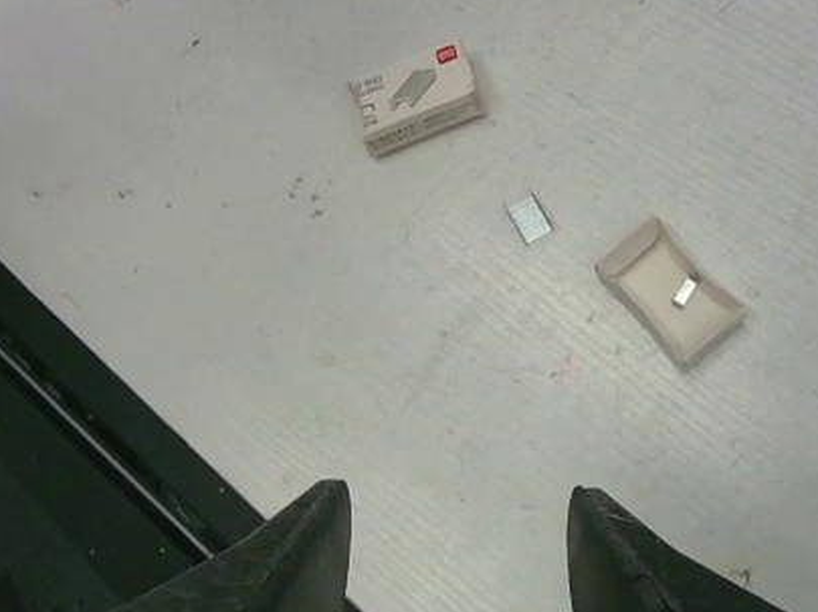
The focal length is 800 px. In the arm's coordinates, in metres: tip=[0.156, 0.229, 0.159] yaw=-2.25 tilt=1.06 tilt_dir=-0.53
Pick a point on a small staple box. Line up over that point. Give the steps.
Small staple box: pixel (421, 97)
Going straight down, the gripper lands at: (566, 520)
Error right in the picture ≈ -0.054 m
Error up in the picture ≈ 0.171 m
Picture right, in the arm's axes = (cos(yaw), sin(yaw)) = (cos(-2.25), sin(-2.25)) = (-0.628, -0.778)
Picture up, in the arm's axes = (-sin(yaw), cos(yaw)) = (0.778, -0.628)
Move = error right · picture right + error up · picture up = -0.054 · (-0.628, -0.778) + 0.171 · (0.778, -0.628) = (0.167, -0.065) m
New position = tip + move = (0.156, 0.229) + (0.167, -0.065) = (0.323, 0.164) m
Distance to move = √(0.167² + (-0.065)²) = 0.179 m
Lined up before the move (within 0.02 m)? 0.179 ≥ 0.02, so no
